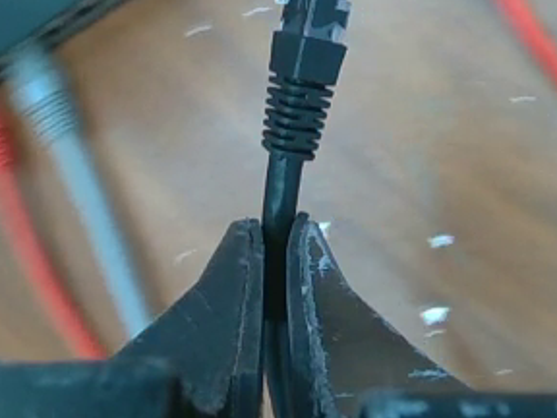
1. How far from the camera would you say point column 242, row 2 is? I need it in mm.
The depth is 252 mm.
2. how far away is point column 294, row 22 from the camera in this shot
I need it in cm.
Close to 12.8 cm.
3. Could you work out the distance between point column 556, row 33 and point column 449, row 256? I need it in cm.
7.5 cm
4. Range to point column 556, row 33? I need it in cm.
Looks like 22.1 cm.
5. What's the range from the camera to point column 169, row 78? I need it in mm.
It's 264 mm away.
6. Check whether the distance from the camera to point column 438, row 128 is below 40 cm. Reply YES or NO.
YES
